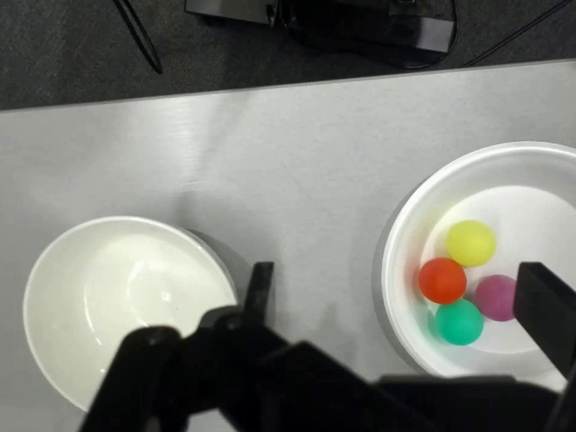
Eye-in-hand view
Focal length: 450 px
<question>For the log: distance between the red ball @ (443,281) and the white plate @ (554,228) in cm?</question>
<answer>11.3 cm</answer>
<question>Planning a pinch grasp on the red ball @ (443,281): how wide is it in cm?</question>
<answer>3.9 cm</answer>
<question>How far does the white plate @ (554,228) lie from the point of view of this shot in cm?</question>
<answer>38.4 cm</answer>
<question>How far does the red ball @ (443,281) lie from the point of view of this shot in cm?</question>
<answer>36.1 cm</answer>
